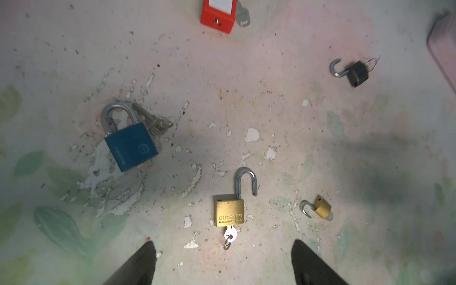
[request] How far off is the brass padlock located at column 228, row 211 from whoever took this picture in cm?
[reply] 18.5 cm
[request] the depth at the red padlock located at column 219, row 10 in cm?
[reply] 18.4 cm
[request] Figure out the length of the blue padlock located at column 130, row 144. (Unit: cm)
[reply] 6.6 cm
